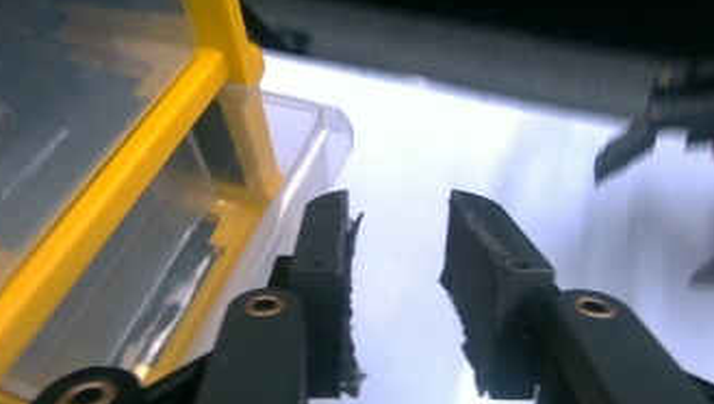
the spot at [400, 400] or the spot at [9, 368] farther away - the spot at [400, 400]
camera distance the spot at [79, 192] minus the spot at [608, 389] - 79 millimetres
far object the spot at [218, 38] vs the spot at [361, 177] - the spot at [361, 177]
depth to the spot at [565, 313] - 69 millimetres
